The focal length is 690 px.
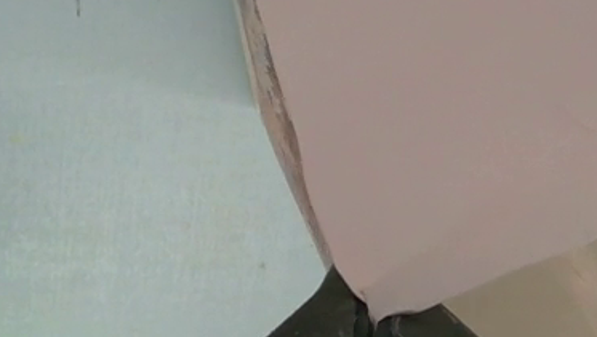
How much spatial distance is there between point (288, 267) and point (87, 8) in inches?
8.17

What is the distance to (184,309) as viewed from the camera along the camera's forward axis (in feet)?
1.459

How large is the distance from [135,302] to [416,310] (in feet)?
1.161

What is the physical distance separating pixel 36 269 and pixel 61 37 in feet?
0.420

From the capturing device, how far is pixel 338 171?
0.129 metres

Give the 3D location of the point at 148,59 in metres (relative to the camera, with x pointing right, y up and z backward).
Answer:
(-0.080, 0.059, -0.385)

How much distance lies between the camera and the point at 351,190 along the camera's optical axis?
4.99 inches

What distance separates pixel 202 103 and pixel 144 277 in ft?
0.364

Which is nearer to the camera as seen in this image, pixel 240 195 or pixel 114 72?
pixel 114 72

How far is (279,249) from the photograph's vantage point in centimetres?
46.1

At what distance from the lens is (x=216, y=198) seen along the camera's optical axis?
43.0 cm

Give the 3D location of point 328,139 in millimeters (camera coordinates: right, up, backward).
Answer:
(6, 6, -134)

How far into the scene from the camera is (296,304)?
0.481 m

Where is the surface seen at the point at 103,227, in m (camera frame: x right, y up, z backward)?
(-0.109, -0.034, -0.405)

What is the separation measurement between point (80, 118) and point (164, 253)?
9.6 centimetres

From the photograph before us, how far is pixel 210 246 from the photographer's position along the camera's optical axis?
1.438ft

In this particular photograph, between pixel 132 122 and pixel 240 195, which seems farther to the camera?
pixel 240 195

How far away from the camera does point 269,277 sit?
1.523 ft

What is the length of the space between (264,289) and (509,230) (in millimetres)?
357

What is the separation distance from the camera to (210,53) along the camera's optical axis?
1.310 ft
